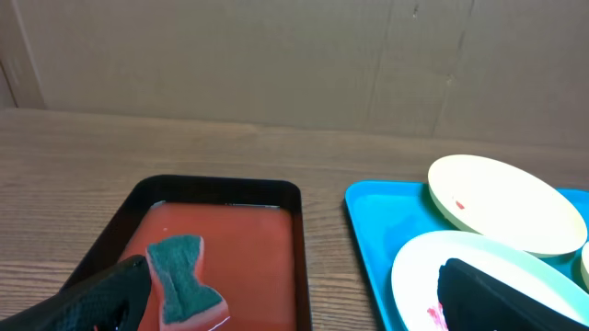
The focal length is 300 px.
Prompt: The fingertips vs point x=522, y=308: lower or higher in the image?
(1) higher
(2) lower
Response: (1)

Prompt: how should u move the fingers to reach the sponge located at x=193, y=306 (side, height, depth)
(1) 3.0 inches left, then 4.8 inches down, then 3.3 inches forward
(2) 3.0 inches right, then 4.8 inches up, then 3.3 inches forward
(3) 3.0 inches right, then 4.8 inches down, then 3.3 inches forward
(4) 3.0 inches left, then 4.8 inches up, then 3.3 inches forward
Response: (1)

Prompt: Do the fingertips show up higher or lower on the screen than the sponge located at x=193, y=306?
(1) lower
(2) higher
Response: (2)

